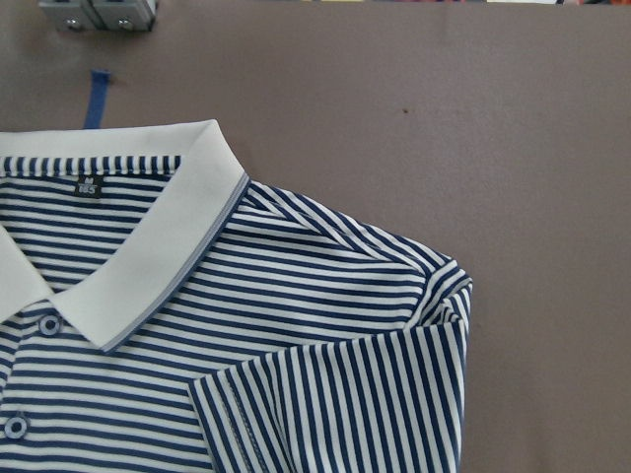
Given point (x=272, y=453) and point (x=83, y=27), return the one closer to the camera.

point (x=272, y=453)

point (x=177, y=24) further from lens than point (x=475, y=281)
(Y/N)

Y

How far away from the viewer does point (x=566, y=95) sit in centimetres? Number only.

26.5

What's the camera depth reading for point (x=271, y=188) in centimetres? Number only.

25.0

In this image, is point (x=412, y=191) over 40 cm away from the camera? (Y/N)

N

